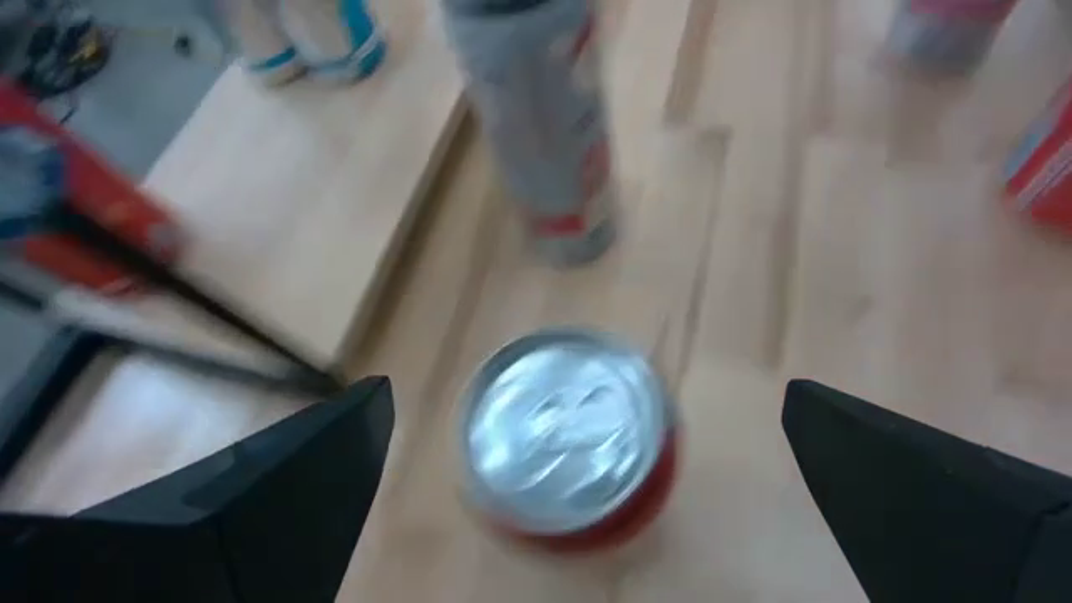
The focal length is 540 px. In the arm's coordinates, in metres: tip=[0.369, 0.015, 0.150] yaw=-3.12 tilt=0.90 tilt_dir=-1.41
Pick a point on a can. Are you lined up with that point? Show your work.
Can: at (572, 429)
Where the gripper would land if lowered vertically: (604, 446)
Offset right in the image ≈ -0.008 m
Offset up in the image ≈ 0.005 m
Image right, in the arm's axes = (cos(yaw), sin(yaw)) = (cos(-3.12), sin(-3.12)) = (-1.000, -0.022)
Image up, in the arm's axes = (-sin(yaw), cos(yaw)) = (0.022, -1.000)
Move = offset right · image right + offset up · image up = -0.008 · (-1.000, -0.022) + 0.005 · (0.022, -1.000) = (0.008, -0.005) m
New position = tip + move = (0.369, 0.015) + (0.008, -0.005) = (0.377, 0.010) m
Length of the move = √(0.008² + (-0.005)²) = 0.009 m
Lined up (within 0.02 m)? 0.009 < 0.02, so yes
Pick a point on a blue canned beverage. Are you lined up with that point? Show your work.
Blue canned beverage: at (332, 30)
Where the gripper would land if lowered vertically: (604, 446)
Offset right in the image ≈ -0.151 m
Offset up in the image ≈ 0.272 m
Image right, in the arm's axes = (cos(yaw), sin(yaw)) = (cos(-3.12), sin(-3.12)) = (-1.000, -0.022)
Image up, in the arm's axes = (-sin(yaw), cos(yaw)) = (0.022, -1.000)
Move = offset right · image right + offset up · image up = -0.151 · (-1.000, -0.022) + 0.272 · (0.022, -1.000) = (0.157, -0.269) m
New position = tip + move = (0.369, 0.015) + (0.157, -0.269) = (0.526, -0.254) m
Length of the move = √(0.157² + (-0.269)²) = 0.311 m
Lined up (within 0.02 m)? 0.311 ≥ 0.02, so no
